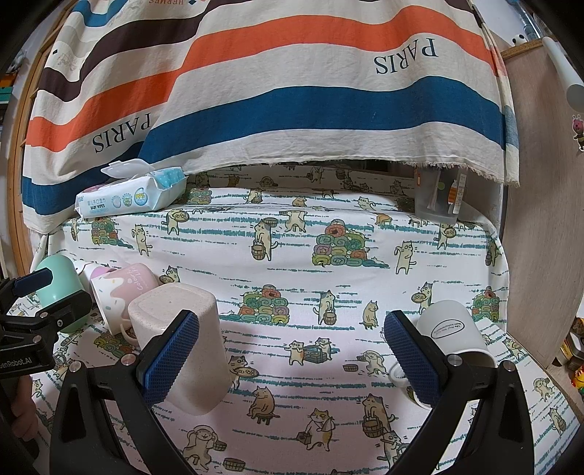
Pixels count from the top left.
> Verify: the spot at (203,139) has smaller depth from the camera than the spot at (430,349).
nope
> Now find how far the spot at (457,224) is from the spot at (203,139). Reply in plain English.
17.2 in
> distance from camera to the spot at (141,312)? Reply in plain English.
Looks like 5.3 in.
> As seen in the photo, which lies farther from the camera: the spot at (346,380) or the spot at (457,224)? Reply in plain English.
It would be the spot at (457,224).
